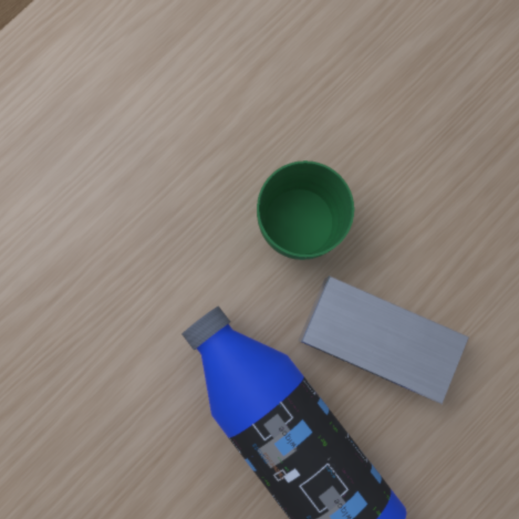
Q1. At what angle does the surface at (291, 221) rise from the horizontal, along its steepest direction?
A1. 0 degrees

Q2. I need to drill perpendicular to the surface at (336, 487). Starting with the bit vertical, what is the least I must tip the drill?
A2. 11 degrees

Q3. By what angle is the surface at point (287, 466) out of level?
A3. 19 degrees

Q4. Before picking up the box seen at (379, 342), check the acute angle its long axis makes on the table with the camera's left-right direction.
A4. 24 degrees

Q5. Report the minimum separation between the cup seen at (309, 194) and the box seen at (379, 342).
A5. 0.014 m

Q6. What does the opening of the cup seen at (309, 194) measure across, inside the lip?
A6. 0.058 m

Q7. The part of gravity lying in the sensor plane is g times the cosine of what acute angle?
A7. 84 degrees

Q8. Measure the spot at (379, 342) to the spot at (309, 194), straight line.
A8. 0.114 m

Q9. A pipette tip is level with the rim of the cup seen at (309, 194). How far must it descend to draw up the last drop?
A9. 0.048 m

